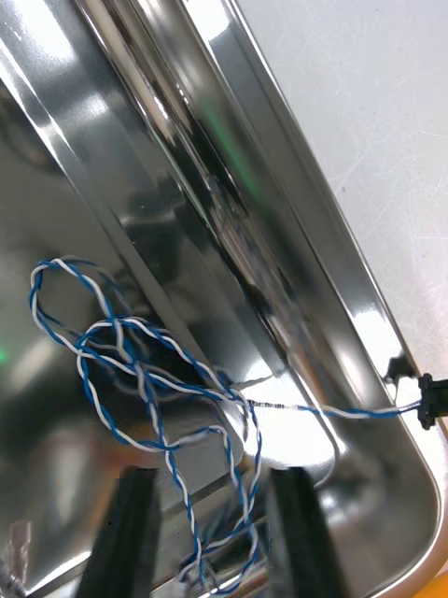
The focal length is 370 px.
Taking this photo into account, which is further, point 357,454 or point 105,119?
point 357,454

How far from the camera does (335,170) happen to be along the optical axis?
0.401 ft

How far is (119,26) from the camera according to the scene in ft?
0.34

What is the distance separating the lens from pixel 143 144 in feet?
0.37

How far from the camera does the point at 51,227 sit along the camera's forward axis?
114 mm

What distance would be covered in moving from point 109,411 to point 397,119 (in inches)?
5.47

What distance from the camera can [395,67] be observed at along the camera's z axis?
11.8cm

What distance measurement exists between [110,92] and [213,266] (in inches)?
2.39

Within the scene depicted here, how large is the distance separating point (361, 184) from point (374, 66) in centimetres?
3.7

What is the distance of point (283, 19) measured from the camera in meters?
0.11

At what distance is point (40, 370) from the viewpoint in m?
0.12

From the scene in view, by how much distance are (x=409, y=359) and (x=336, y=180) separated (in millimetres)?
62

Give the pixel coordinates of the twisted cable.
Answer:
(140, 375)

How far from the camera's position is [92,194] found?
0.11 metres

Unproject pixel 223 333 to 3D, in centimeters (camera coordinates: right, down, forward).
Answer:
(0.3, 1.2, 12.7)

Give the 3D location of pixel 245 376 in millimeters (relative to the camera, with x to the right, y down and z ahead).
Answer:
(10, 27, 131)

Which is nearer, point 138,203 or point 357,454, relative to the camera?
point 138,203
